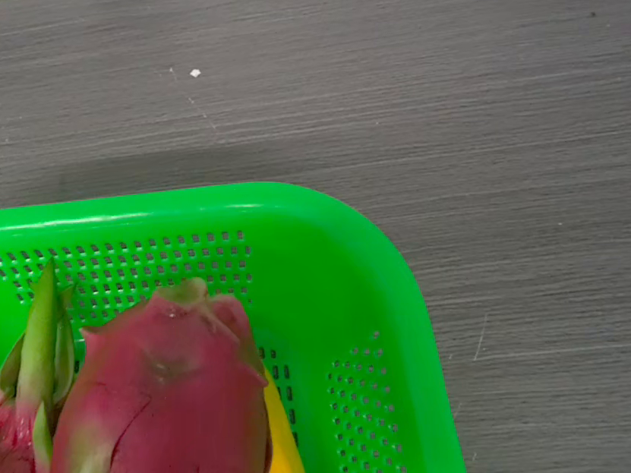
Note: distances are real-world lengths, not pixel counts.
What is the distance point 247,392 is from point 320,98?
0.253 metres

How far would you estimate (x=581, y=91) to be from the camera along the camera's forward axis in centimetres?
41.1

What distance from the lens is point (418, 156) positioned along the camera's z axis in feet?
1.233

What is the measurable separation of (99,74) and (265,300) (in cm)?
23.3

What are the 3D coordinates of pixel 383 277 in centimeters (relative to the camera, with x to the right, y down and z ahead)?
(2.5, 1.7, 22.9)

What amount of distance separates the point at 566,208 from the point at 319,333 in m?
0.188

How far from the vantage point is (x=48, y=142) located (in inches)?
13.89

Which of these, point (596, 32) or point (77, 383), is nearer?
point (77, 383)

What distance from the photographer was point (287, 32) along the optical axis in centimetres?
41.4

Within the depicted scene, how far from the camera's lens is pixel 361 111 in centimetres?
38.8

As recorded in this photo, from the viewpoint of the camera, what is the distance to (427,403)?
0.208 meters

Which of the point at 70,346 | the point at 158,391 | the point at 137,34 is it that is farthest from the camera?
the point at 137,34

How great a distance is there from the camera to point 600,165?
38.6cm

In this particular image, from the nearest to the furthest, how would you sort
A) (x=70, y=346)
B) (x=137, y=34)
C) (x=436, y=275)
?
(x=70, y=346)
(x=436, y=275)
(x=137, y=34)

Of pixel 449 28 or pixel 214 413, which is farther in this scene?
pixel 449 28

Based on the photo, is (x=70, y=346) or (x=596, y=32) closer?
(x=70, y=346)

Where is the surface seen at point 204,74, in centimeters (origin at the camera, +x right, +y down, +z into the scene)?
(-8.9, -11.9, 39.1)

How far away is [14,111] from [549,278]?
15.29 inches

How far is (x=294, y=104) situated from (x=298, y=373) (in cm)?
18.8

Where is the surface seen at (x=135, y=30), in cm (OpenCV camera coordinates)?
(-15.2, -16.2, 40.4)

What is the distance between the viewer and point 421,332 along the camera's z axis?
22.0 cm

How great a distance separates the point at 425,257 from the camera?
0.345 m

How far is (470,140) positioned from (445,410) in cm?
22.3
